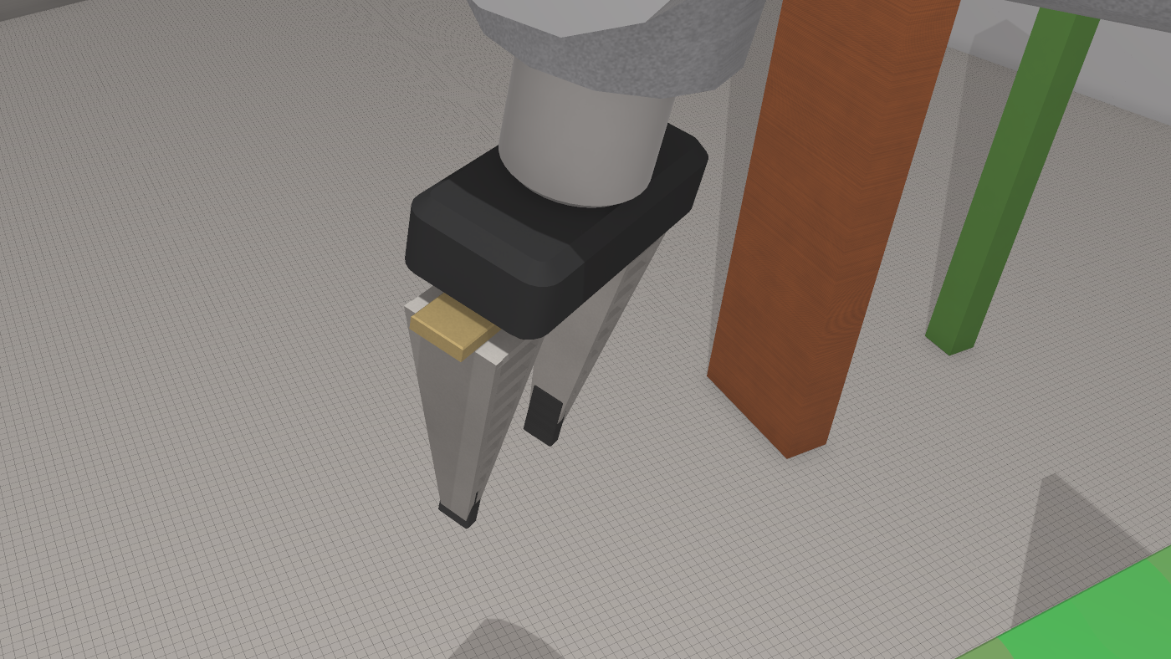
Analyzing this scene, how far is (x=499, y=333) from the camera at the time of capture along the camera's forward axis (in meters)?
0.34

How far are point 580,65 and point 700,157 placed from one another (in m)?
0.10

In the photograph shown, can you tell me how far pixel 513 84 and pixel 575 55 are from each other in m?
0.04

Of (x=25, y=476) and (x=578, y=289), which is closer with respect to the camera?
(x=578, y=289)

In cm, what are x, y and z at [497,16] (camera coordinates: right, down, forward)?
(-2.3, -8.0, 28.2)

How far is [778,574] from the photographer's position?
1.78 metres

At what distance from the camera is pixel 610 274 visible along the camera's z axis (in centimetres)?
34.3

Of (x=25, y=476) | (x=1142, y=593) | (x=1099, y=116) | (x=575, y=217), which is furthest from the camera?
(x=1099, y=116)

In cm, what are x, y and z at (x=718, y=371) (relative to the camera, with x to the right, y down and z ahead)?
(25.5, 8.1, 212.2)

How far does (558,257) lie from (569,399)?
0.456 ft

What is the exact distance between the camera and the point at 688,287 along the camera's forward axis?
240.4cm

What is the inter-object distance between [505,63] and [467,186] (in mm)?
2998

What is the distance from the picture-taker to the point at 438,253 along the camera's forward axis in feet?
1.05

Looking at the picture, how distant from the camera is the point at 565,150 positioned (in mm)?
311

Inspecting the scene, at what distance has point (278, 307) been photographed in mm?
2221

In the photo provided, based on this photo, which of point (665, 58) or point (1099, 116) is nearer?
point (665, 58)

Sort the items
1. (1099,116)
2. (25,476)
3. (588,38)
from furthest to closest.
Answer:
(1099,116) > (25,476) > (588,38)

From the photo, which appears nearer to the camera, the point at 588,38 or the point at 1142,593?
the point at 588,38

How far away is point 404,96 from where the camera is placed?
3.00m

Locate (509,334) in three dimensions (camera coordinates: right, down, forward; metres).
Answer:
(-0.023, 0.001, 0.335)

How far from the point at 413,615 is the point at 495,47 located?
6.856 feet

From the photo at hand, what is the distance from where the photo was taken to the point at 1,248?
2.29 meters
